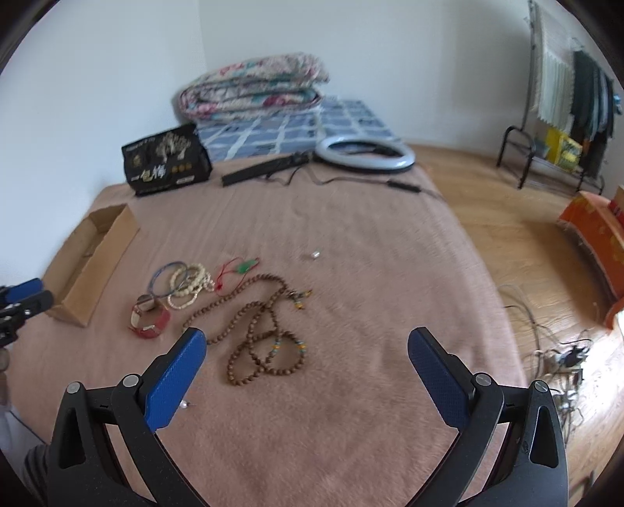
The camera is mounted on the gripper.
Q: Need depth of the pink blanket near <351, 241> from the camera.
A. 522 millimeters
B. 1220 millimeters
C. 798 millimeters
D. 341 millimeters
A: D.
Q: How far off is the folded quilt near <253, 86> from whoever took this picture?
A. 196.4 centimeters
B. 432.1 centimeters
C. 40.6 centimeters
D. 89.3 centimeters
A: D.
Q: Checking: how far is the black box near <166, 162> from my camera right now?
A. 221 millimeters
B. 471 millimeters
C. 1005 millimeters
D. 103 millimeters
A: B.
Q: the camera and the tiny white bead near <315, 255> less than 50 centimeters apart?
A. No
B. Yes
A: B.
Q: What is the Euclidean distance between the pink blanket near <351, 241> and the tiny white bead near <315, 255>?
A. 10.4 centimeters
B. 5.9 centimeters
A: B.
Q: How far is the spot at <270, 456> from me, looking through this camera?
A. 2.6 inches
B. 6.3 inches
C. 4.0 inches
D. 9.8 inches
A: B.
